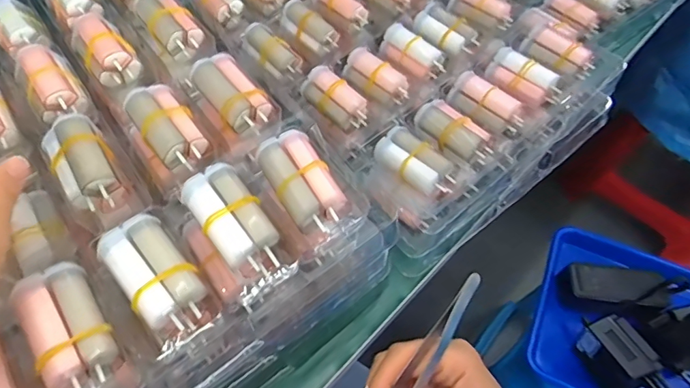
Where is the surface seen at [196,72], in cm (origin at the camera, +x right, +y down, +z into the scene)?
(-10.9, -8.9, 32.9)

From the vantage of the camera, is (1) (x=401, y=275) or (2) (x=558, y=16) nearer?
(1) (x=401, y=275)

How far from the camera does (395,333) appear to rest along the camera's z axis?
4.280 feet

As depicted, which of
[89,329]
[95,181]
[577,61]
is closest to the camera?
[89,329]

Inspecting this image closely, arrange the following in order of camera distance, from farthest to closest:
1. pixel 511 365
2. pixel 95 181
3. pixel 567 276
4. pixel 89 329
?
pixel 511 365 > pixel 567 276 > pixel 95 181 > pixel 89 329

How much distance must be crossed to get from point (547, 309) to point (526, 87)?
0.385 m

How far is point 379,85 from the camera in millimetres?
425

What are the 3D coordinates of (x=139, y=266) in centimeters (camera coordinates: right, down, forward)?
(-11.4, 4.0, 24.9)

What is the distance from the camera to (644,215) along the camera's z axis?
1.191 metres

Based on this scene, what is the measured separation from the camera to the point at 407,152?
379 mm

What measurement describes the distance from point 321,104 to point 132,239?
0.218m

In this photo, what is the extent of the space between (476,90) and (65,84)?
34.0cm

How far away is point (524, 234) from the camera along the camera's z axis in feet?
4.136

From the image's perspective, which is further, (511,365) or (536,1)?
(511,365)

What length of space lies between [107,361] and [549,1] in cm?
59.0

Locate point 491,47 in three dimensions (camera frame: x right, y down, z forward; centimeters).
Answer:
(16.0, -16.0, 50.2)

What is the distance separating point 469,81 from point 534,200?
90.5cm

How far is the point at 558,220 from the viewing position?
1.232 metres

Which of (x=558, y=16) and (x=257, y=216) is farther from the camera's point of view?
(x=558, y=16)

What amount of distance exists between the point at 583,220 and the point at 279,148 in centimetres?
115.9

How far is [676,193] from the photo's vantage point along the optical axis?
3.611 feet

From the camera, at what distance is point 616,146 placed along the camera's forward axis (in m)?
1.097

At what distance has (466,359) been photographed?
0.292 m
